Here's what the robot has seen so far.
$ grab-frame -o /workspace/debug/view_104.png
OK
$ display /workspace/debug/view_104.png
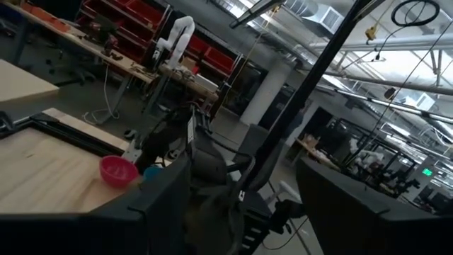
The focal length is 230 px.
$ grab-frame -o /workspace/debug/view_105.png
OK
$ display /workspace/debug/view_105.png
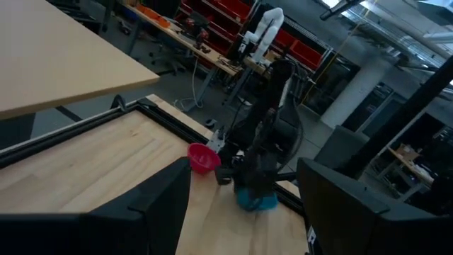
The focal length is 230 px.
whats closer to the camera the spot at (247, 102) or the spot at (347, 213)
the spot at (347, 213)
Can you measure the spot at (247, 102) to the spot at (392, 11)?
approx. 2818 millimetres
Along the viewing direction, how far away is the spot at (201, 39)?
approx. 2902 millimetres
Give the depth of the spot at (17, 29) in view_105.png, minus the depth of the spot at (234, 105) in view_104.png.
-4768 millimetres
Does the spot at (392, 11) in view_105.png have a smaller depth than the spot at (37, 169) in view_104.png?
no
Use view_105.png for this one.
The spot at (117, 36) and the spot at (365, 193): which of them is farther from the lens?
the spot at (117, 36)
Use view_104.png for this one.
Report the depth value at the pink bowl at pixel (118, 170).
approx. 717 millimetres
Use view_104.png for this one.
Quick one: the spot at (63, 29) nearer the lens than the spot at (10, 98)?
no
